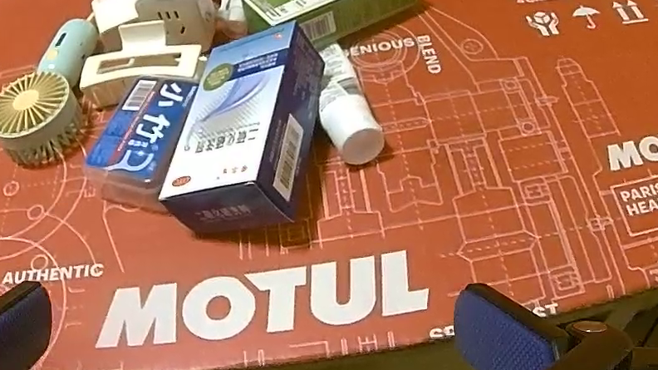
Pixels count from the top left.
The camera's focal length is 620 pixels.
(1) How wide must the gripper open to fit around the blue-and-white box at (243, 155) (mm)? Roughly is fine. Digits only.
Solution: 73
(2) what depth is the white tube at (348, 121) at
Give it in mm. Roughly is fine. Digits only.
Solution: 350
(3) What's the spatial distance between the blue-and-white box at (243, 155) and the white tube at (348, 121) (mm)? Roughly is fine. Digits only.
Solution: 72
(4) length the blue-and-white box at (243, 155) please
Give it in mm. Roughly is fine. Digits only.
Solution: 125
